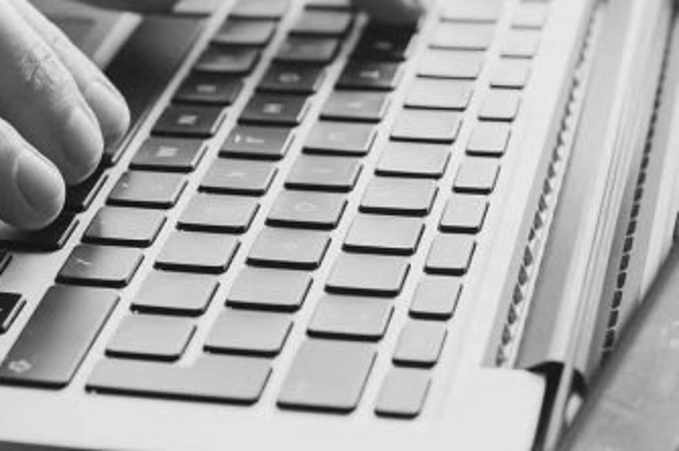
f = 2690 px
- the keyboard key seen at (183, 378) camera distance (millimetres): 562
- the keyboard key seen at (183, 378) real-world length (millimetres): 37
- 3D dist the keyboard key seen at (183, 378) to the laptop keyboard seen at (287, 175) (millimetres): 88
